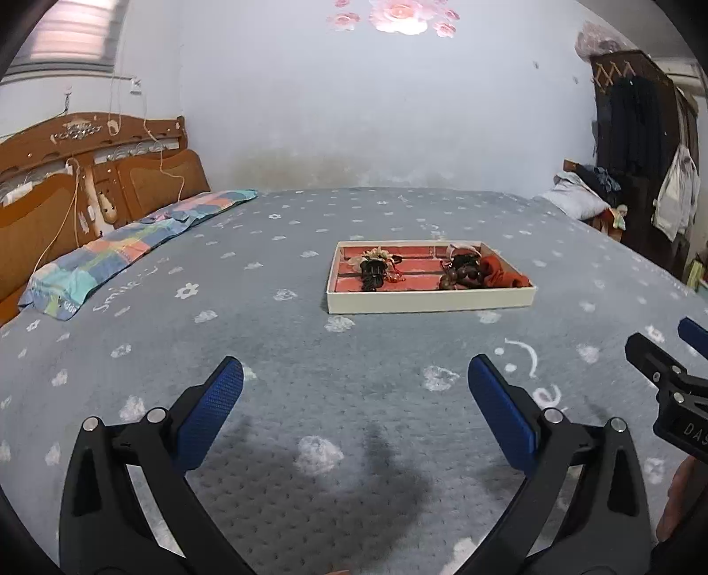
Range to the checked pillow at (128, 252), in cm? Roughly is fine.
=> 60
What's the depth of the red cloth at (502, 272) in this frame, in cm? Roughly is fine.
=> 40
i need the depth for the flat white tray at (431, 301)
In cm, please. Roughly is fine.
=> 37
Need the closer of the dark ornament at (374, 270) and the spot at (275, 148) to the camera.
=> dark ornament at (374, 270)
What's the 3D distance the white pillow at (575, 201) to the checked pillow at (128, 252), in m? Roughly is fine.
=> 2.18
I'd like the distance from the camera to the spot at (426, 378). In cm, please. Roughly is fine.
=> 26
